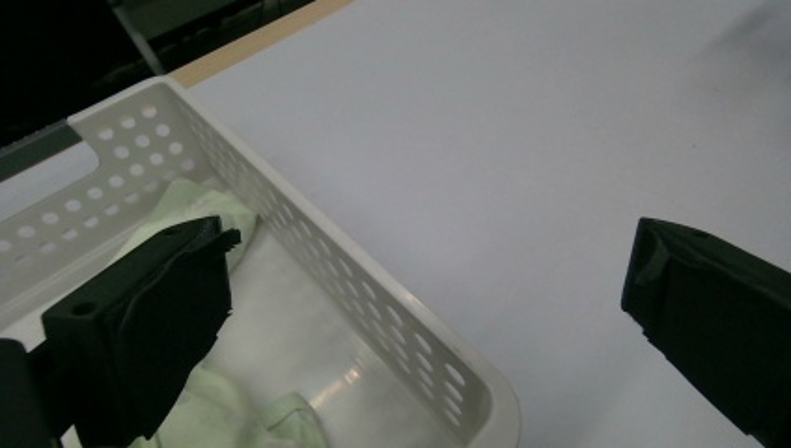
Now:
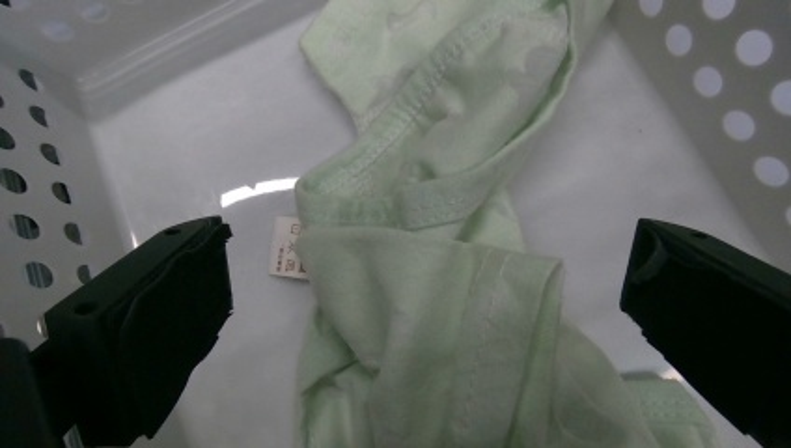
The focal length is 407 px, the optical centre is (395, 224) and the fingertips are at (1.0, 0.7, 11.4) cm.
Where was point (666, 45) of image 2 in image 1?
[297, 235]
